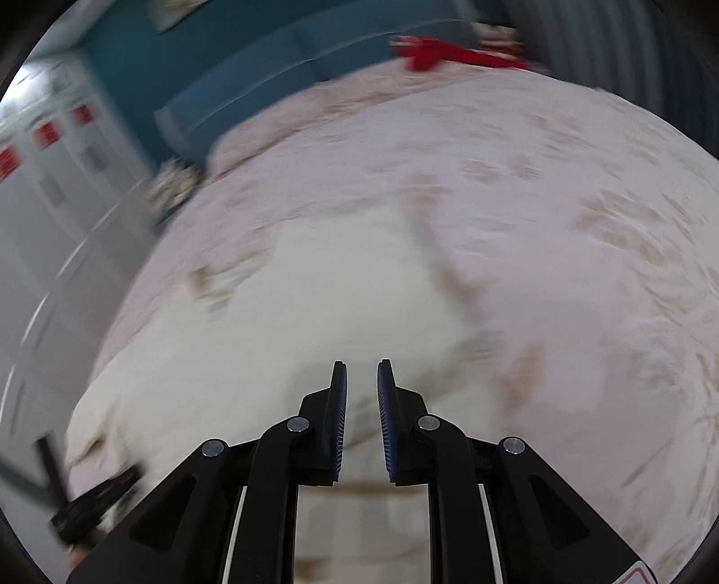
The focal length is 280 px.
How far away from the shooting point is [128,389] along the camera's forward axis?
0.954 ft

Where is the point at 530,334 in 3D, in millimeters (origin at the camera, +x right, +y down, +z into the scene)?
(119, 22, 169)

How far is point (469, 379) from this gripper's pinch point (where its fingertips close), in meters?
0.081

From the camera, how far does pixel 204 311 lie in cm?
32.5

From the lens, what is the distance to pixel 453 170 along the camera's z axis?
13.42 inches

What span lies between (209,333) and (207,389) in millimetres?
79

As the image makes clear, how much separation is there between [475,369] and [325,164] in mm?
531

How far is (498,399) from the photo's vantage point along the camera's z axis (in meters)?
0.153

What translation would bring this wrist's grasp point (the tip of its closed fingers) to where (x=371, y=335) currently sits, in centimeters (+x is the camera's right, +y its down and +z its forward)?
(0.7, -1.2, 7.8)

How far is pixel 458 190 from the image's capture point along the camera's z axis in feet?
1.003

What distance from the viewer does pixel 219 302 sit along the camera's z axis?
1.060 feet

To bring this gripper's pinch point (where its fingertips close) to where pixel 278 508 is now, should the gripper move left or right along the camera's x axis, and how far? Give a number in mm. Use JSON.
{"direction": "left", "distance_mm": 20}

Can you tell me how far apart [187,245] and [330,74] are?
120.5 cm

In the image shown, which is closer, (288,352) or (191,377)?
(288,352)

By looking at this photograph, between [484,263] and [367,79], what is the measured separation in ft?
3.765

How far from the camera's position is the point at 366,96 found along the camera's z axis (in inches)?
36.35

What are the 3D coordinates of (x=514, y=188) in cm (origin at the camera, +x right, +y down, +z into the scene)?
(18.0, -13.3, 27.2)

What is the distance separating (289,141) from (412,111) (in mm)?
524

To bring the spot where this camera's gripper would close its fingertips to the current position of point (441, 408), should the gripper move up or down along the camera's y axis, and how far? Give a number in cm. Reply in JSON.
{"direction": "down", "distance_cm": 2.9}

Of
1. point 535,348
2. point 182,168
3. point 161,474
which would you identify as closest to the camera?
point 535,348

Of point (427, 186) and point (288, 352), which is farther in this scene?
point (427, 186)

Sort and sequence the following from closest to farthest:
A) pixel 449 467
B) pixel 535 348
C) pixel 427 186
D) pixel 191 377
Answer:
1. pixel 449 467
2. pixel 535 348
3. pixel 191 377
4. pixel 427 186

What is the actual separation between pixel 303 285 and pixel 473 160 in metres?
0.299

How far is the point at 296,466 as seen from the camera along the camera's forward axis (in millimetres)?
66

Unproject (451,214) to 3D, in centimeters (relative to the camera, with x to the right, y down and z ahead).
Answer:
(10.0, -9.6, 28.2)

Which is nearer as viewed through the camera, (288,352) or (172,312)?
(288,352)

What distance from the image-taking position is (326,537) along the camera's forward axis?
11.2 cm
